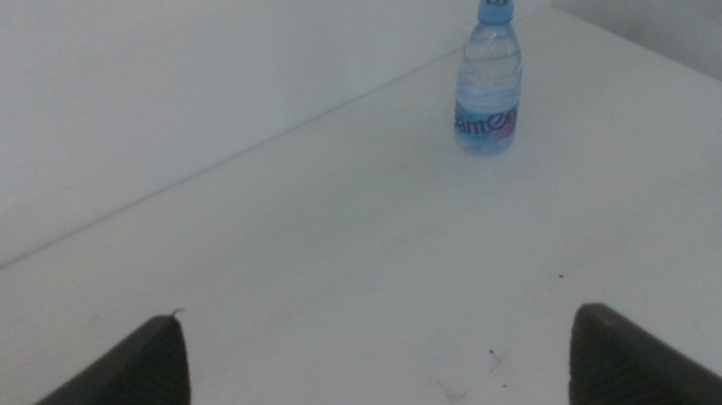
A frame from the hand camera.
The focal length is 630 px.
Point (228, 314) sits fifty-five centimetres from the camera.
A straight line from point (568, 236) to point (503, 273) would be eight centimetres long.
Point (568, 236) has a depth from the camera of fifty-nine centimetres.
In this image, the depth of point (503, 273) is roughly fifty-six centimetres.
